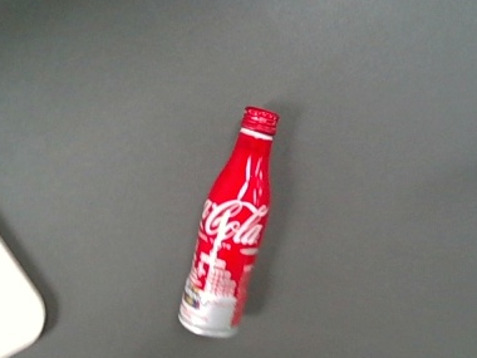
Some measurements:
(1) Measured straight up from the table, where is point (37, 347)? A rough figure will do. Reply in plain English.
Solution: It's 0 inches up.
